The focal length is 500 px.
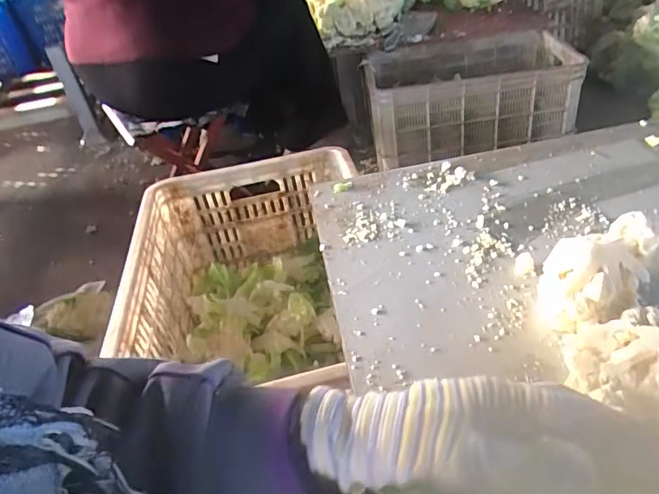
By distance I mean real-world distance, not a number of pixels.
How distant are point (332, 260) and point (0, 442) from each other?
47.0 centimetres

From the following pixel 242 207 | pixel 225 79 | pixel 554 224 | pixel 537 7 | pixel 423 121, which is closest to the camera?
pixel 554 224

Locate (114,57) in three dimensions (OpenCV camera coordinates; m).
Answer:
(-0.427, -0.379, 1.030)

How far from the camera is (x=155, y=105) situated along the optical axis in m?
1.099

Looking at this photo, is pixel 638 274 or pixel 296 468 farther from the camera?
pixel 638 274

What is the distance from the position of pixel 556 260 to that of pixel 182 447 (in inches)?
14.90

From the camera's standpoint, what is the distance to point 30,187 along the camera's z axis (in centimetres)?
156.9

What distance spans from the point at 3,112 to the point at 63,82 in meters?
0.369

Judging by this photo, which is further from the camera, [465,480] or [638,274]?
[638,274]

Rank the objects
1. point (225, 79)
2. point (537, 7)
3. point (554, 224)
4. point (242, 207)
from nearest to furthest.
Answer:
point (554, 224) → point (242, 207) → point (225, 79) → point (537, 7)

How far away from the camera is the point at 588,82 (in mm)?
1785

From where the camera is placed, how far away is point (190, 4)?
2.720ft

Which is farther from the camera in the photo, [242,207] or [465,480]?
[242,207]

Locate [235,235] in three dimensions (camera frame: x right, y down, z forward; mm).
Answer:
(-177, -22, 967)

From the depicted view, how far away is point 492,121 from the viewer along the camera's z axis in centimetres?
125.5

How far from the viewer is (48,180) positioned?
5.363ft

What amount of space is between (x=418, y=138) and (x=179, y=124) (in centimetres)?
58.4

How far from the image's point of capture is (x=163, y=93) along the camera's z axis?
1.056 meters

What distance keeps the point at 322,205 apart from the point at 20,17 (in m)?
1.911

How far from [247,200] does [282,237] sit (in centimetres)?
12.0

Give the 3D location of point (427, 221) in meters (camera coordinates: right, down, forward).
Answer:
(0.129, -0.033, 0.641)

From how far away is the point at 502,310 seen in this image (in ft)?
1.638

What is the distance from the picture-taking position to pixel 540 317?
46.7 cm
